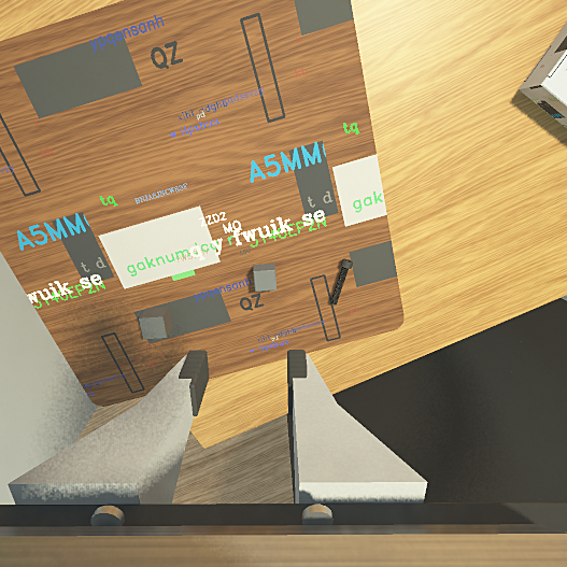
Input: Compare point 279,492 with the cube seen at 155,323: which one is closer to the camera?
Output: the cube seen at 155,323
Input: Is the bolt seen at 341,280 set back farther from the camera than point 528,493?
Output: no
Input: What's the distance to the block seen at 265,277 from the camera position?
Output: ~364 millimeters
Input: Quick check: how far is the bolt seen at 341,280 from the block seen at 265,277?
Output: ~84 millimeters
Input: hey which is further back, point 69,225 or point 562,377
Output: point 562,377
Input: Does point 525,46 fall at a range of less than 200 millimeters from the camera?
Output: no
Input: How far does the camera sit from point 453,186?
Output: ~362 millimeters
